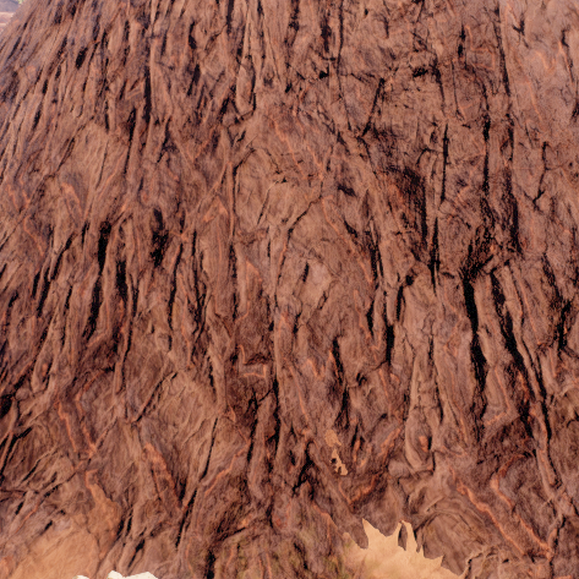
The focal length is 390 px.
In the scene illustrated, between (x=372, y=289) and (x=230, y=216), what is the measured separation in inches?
70.1

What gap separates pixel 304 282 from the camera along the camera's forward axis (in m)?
4.18

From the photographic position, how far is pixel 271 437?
3.87m

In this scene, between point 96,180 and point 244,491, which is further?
point 96,180

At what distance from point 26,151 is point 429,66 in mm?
5813

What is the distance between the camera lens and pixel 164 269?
454 cm

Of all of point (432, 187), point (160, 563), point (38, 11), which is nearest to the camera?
point (160, 563)

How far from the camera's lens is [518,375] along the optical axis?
144 inches

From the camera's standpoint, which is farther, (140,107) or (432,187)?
(140,107)

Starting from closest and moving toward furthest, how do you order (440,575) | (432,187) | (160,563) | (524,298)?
(440,575), (160,563), (524,298), (432,187)

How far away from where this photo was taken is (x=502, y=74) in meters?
4.04

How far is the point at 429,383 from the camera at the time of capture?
149 inches

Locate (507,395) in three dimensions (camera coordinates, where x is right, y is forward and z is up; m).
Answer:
(2.04, 3.63, -1.00)

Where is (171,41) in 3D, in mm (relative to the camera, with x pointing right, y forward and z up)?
(-1533, 5129, 3249)

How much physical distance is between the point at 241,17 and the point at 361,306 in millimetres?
3809

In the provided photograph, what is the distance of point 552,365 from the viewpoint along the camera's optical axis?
365 cm

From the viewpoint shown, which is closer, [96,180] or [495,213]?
[495,213]

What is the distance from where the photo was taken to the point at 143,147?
4998 millimetres

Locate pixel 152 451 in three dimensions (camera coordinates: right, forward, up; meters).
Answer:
(-1.39, 4.01, -1.64)

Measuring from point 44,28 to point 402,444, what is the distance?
9269 millimetres

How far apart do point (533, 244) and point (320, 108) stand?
267cm

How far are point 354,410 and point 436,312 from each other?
4.22ft

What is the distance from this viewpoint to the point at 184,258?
4500 millimetres
